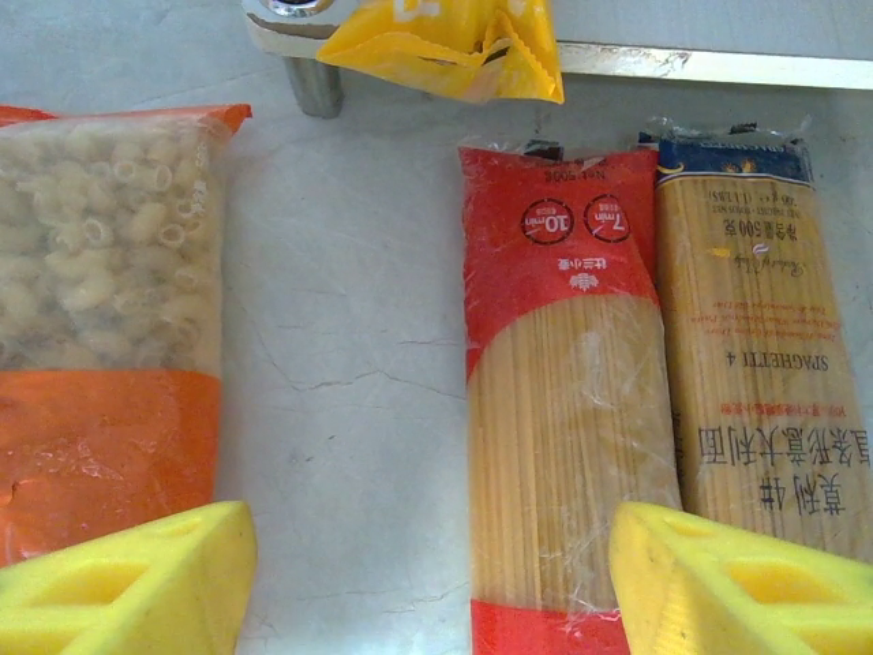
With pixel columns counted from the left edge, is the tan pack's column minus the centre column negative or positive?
positive

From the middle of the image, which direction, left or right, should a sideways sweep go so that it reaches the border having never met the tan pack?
left

